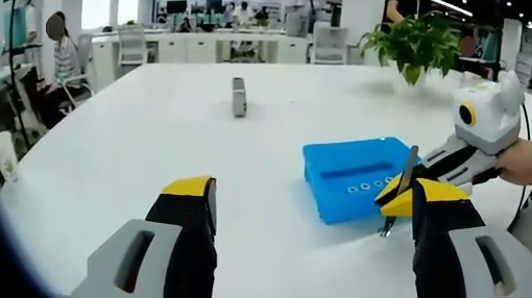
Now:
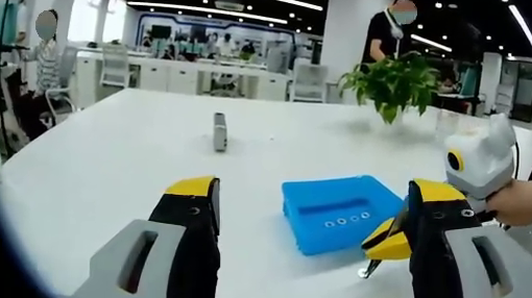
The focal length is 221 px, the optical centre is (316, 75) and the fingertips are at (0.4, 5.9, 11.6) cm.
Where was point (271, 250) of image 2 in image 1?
[292, 218]
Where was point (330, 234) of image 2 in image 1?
[352, 201]
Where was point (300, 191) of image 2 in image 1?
[322, 154]
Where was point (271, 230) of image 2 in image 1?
[293, 195]
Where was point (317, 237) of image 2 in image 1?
[339, 203]
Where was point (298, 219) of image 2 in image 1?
[320, 184]
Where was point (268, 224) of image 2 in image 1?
[290, 189]
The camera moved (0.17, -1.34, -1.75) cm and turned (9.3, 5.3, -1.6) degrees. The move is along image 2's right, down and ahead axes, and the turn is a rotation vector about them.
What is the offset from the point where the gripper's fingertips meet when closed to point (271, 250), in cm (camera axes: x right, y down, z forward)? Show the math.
Same point in image 1: (292, 218)
Lens distortion: too large to triangulate
Estimated depth ≈ 21.0 cm
Right of the camera ≈ -5.7 cm
Down from the camera ≈ 22.2 cm
From the fingertips = (right, down, depth) − fingertips = (-5.7, 22.2, 21.0) − (0.4, 5.9, 11.6) = (-6.1, 16.3, 9.4) cm
Between the fingers? no
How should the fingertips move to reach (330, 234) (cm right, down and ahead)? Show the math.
Same point in image 1: (352, 201)
Lens distortion: too large to triangulate
Estimated depth ≈ 21.2 cm
Right of the camera ≈ 1.6 cm
Down from the camera ≈ 19.0 cm
From the fingertips = (right, down, depth) − fingertips = (1.6, 19.0, 21.2) − (0.4, 5.9, 11.6) = (1.2, 13.1, 9.6) cm
Between the fingers? no
